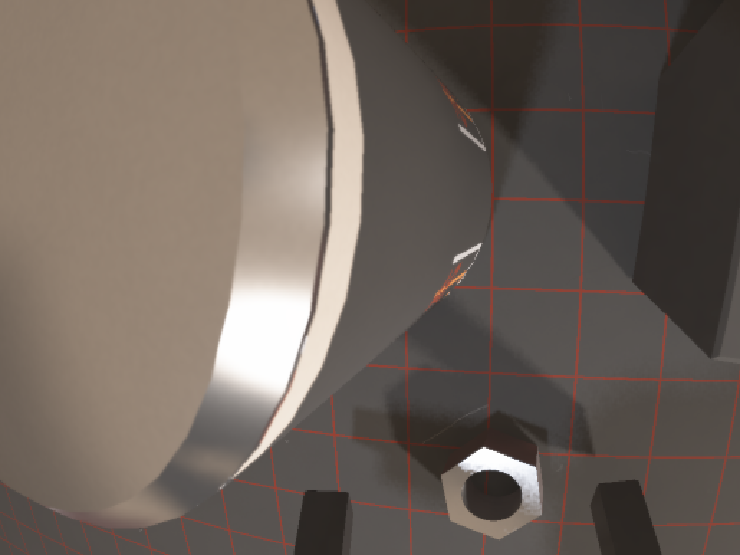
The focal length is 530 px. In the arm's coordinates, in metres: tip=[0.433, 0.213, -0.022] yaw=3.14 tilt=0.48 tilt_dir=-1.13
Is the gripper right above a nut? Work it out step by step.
Nut: at (484, 505)
Spot straight below the gripper: (483, 466)
Offset right in the image ~ 0.002 m
Offset up in the image ~ -0.009 m
Image right, in the arm's axes = (cos(yaw), sin(yaw)) = (cos(3.14), sin(3.14)) = (-1.000, 0.002)
Image up, in the arm's axes = (-sin(yaw), cos(yaw)) = (-0.002, -1.000)
Move = offset right * image right + offset up * image up = 0.002 * (-1.000, 0.002) + (-0.009) * (-0.002, -1.000) = (-0.002, 0.009) m
Target = tip + move = (0.433, 0.213) + (-0.002, 0.009) = (0.431, 0.222) m
Length of the move = sqrt((-0.002)**2 + 0.009**2) = 0.009 m
Lined up (within 0.02 m)? 0.009 < 0.02, so yes
